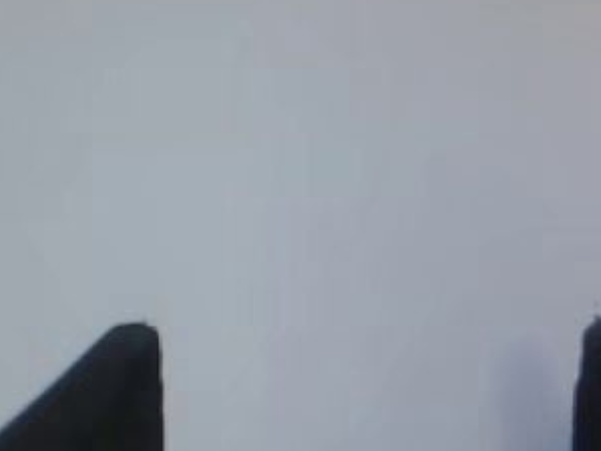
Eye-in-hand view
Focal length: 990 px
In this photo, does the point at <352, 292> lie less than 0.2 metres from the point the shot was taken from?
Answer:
No.
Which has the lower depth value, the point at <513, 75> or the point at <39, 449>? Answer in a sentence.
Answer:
The point at <39, 449> is nearer.
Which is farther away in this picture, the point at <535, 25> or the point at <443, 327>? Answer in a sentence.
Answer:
The point at <535, 25> lies farther out.
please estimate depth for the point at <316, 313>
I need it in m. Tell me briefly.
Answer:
Close to 0.357 metres.
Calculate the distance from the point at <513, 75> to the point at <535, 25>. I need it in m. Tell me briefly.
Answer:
Best guess: 0.029 metres.
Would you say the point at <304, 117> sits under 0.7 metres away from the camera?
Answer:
Yes.
